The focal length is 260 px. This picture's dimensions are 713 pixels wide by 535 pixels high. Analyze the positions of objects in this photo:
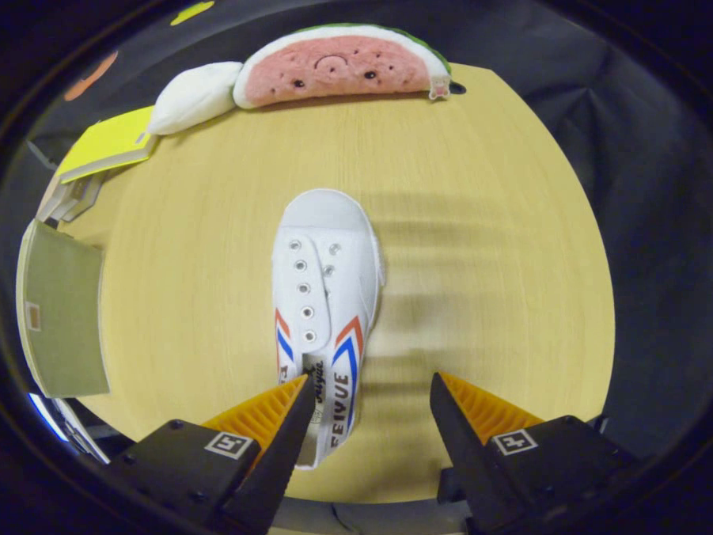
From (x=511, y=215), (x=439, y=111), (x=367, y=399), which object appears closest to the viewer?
(x=367, y=399)

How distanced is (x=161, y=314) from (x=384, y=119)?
0.388 meters

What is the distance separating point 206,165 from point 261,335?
0.280 metres

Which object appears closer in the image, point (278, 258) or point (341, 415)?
point (341, 415)

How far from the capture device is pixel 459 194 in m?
0.243

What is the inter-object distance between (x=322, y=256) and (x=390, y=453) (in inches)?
7.95

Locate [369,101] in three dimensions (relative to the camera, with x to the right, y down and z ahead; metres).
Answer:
(0.014, -0.275, 0.291)

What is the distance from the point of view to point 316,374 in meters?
0.161

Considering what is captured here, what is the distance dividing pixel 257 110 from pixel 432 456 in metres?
0.548

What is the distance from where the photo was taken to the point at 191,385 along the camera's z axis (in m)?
0.195

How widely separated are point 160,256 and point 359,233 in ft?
0.846

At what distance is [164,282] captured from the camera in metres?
0.238

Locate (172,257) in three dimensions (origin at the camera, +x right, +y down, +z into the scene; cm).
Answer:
(-22.1, -1.7, 24.7)

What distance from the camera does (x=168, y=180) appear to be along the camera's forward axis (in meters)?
0.289

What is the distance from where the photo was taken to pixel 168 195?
281 mm

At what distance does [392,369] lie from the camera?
0.624 feet

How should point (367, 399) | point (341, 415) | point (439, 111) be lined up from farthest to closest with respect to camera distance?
point (439, 111) → point (367, 399) → point (341, 415)

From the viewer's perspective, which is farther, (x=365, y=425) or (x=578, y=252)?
(x=578, y=252)

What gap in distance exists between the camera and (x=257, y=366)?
7.87 inches

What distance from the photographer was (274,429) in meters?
0.084

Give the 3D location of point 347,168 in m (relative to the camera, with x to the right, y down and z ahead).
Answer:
(-0.011, -0.123, 0.260)

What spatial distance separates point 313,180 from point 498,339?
0.258 m

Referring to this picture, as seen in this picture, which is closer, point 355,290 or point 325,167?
point 355,290
